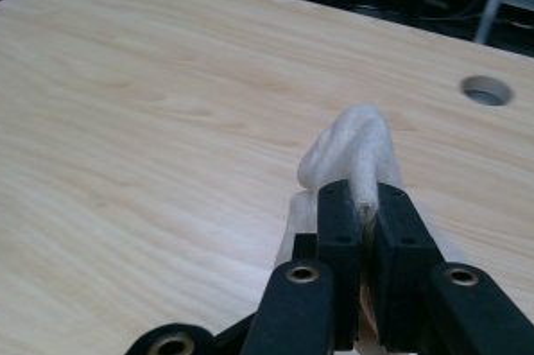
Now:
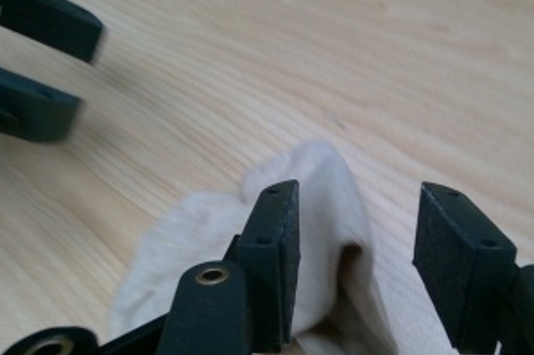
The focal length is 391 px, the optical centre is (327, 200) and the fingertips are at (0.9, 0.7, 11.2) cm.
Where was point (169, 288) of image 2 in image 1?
out of view
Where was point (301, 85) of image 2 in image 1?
[77, 173]
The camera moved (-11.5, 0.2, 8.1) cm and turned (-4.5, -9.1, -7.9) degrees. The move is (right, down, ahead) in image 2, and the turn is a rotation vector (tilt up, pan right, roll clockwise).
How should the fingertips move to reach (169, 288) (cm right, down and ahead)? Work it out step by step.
In image 1: out of view, so can't triangulate
Estimated depth ≈ 14.2 cm
Right of the camera = (x - centre x) · depth / focal length = (169 - 327) · 14.2 / 391 = -5.7 cm
Down from the camera = (y - centre y) · depth / focal length = (288 - 200) · 14.2 / 391 = 3.2 cm
From the fingertips = (right, down, depth) - fingertips = (-5.7, 3.2, 14.2) - (0.9, 0.7, 11.2) = (-6.6, 2.5, 3.0) cm
Between the fingers? no
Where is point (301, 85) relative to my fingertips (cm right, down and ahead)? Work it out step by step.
In image 1: (77, 173)
Lens distortion: small
Without the rotation = (77, 173) rotated by (4.5, 9.1, 7.9) degrees = (162, 118)
Disparity in x = 162 - 301 = -139 px
Pixels from centre = 162 - 327 = -165 px
Depth = (focal length · move right - pixels from centre · move ahead) / disparity = (391 · (-11.5) - (-165) · 8.1) / (-139) = (-4496.5 - (-1336.5)) / (-139) = -3160 / (-139) = 22.7 cm
Right of the camera = (x - centre x) · depth / focal length = (301 - 327) · 22.7 / 391 = -1.5 cm
Down from the camera = (y - centre y) · depth / focal length = (85 - 200) · 22.7 / 391 = -6.7 cm
From the fingertips = (right, down, depth) - fingertips = (-1.5, -6.7, 22.7) - (0.9, 0.7, 11.2) = (-2.4, -7.4, 11.5) cm
Between the fingers? no
